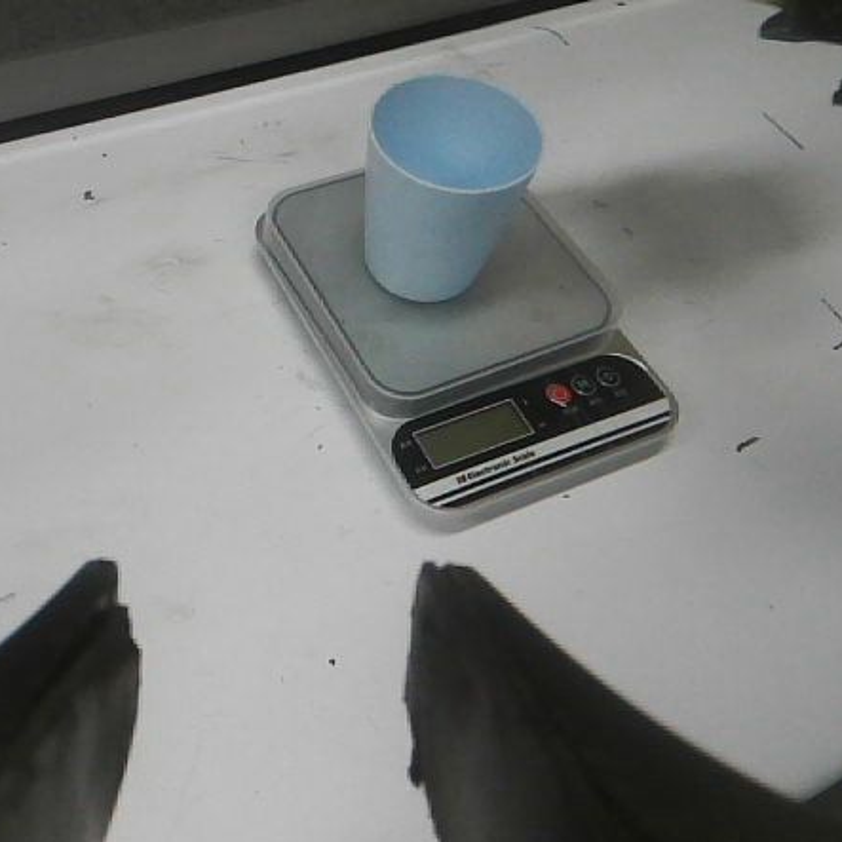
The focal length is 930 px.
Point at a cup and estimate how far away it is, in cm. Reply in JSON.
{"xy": [455, 143], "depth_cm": 43.3}
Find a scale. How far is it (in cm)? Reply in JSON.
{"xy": [504, 394], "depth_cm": 44.3}
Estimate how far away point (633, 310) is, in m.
0.510
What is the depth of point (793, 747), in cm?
37.8
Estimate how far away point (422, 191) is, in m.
0.381
